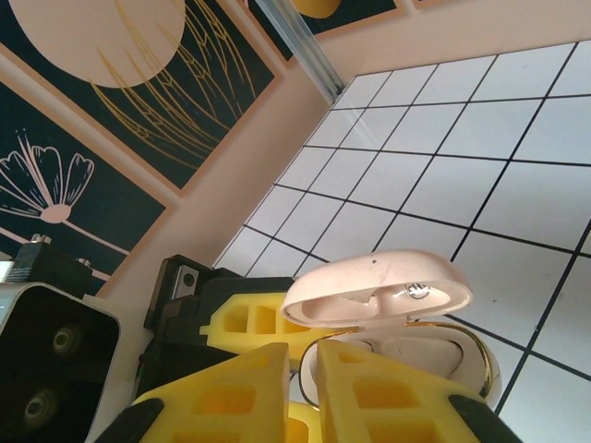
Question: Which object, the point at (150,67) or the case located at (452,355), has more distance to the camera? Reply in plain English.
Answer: The point at (150,67) lies farther out.

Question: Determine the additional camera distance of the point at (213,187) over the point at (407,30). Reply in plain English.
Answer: The point at (213,187) sits 0.123 m further back.

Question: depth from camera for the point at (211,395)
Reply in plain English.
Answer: The depth is 0.071 m.

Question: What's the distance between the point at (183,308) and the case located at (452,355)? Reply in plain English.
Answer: roughly 0.098 m

